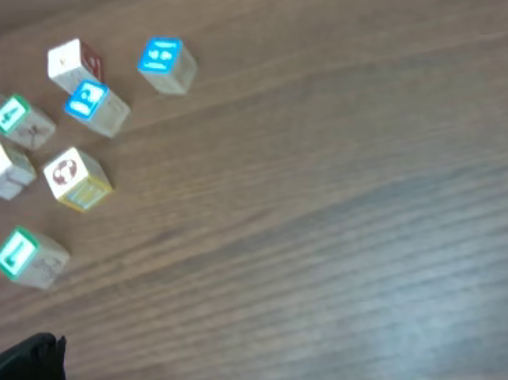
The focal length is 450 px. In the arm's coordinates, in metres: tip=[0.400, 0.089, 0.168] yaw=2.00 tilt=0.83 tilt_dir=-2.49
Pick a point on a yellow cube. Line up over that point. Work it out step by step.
Yellow cube: pixel (80, 184)
Going straight down, the gripper lands at: (379, 368)
Error right in the picture ≈ -0.206 m
Error up in the picture ≈ 0.120 m
Picture right, in the arm's axes = (cos(yaw), sin(yaw)) = (cos(2.00), sin(2.00)) = (-0.416, 0.909)
Picture up, in the arm's axes = (-sin(yaw), cos(yaw)) = (-0.909, -0.416)
Move = error right · picture right + error up · picture up = -0.206 · (-0.416, 0.909) + 0.120 · (-0.909, -0.416) = (-0.023, -0.237) m
Target = tip + move = (0.400, 0.089) + (-0.023, -0.237) = (0.377, -0.148) m
Distance to move = √((-0.023)² + (-0.237)²) = 0.238 m
Lined up already (within 0.02 m)? 0.238 ≥ 0.02, so no
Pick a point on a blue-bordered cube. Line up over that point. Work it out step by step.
Blue-bordered cube: pixel (166, 66)
Going straight down, the gripper lands at: (379, 368)
Error right in the picture ≈ -0.147 m
Error up in the picture ≈ 0.210 m
Picture right, in the arm's axes = (cos(yaw), sin(yaw)) = (cos(2.00), sin(2.00)) = (-0.416, 0.909)
Picture up, in the arm's axes = (-sin(yaw), cos(yaw)) = (-0.909, -0.416)
Move = error right · picture right + error up · picture up = -0.147 · (-0.416, 0.909) + 0.210 · (-0.909, -0.416) = (-0.130, -0.221) m
Target = tip + move = (0.400, 0.089) + (-0.130, -0.221) = (0.270, -0.132) m
Distance to move = √((-0.130)² + (-0.221)²) = 0.256 m
Lined up already (within 0.02 m)? 0.256 ≥ 0.02, so no
